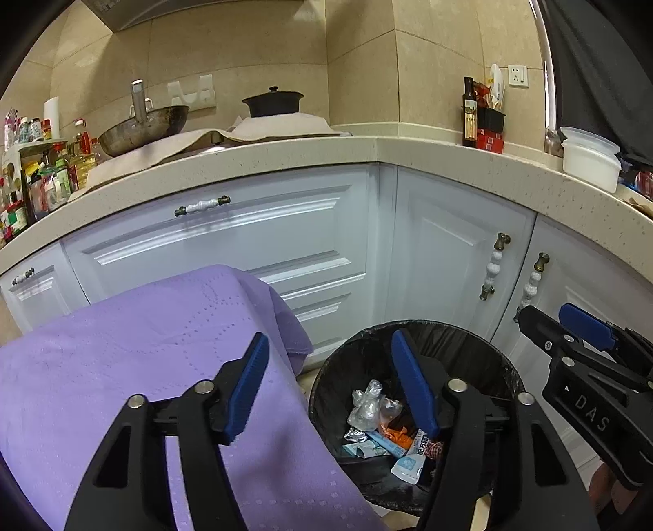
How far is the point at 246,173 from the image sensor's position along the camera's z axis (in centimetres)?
44.8

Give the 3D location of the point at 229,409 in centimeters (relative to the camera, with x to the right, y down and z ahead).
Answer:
(-3.2, 4.3, 6.7)

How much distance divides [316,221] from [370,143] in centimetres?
22.7

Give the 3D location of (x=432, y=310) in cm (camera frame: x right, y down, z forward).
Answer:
(23.7, 8.3, 54.0)

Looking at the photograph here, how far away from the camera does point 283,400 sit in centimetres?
18.4

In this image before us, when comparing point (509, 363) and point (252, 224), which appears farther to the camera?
point (252, 224)

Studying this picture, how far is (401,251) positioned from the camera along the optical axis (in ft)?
1.98

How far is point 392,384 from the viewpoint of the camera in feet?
1.27

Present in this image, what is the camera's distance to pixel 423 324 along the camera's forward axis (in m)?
0.36

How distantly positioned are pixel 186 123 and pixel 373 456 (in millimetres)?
1169

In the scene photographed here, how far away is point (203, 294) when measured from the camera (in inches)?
12.24

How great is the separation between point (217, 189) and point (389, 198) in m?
0.40

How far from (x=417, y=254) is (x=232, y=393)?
0.54 meters

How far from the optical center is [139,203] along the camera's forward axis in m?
0.39

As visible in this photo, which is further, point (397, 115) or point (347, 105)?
point (347, 105)

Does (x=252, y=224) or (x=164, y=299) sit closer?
(x=164, y=299)

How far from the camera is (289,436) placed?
155 mm
